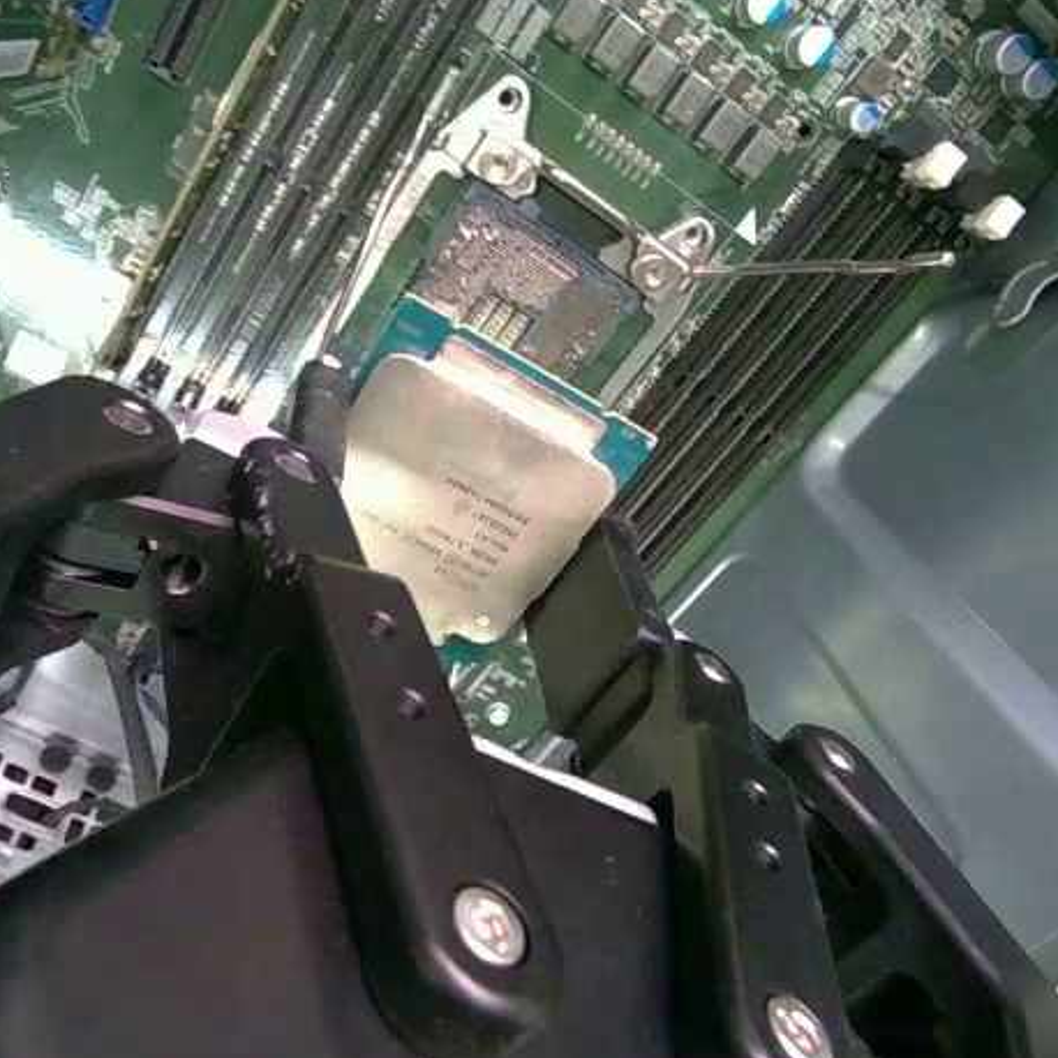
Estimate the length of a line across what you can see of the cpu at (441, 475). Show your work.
Real span ≈ 4.1 cm
Edges: (350, 419), (571, 554)
Span in pixels = √((571 - 350)² + (554 - 419)²) = 259 px
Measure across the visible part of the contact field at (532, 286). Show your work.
Real span ≈ 5.2 cm
Edges: (438, 229), (613, 336)
Span in pixels = √((613 - 438)² + (336 - 229)²) = 205 px
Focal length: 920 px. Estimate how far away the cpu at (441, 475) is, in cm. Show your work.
Depth = focal length · real span / span in pixels = 920 · 4.1 / 259 = 14.6 cm
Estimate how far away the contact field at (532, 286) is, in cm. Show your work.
Depth = focal length · real span / span in pixels = 920 · 5.2 / 205 = 23.3 cm
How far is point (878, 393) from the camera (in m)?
0.24
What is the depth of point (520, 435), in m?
0.14
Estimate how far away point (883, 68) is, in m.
0.20
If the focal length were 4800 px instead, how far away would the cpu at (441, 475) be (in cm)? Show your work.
Depth = focal length · real span / span in pixels = 4800 · 4.1 / 259 = 76.0 cm
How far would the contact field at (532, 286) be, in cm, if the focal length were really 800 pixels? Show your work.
Depth = focal length · real span / span in pixels = 800 · 5.2 / 205 = 20.3 cm
